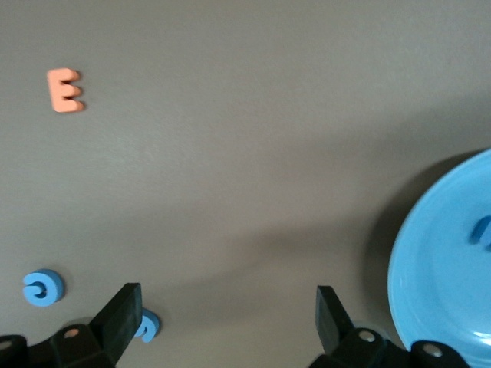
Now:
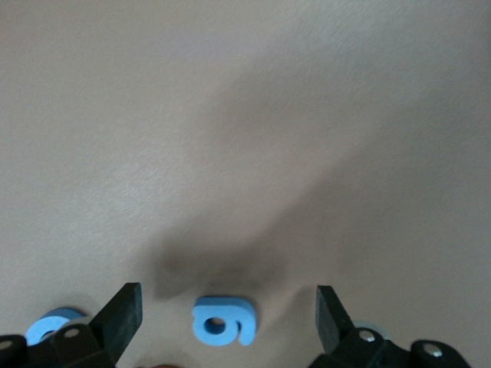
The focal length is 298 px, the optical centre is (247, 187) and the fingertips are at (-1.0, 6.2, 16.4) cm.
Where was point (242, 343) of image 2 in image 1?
[143, 339]
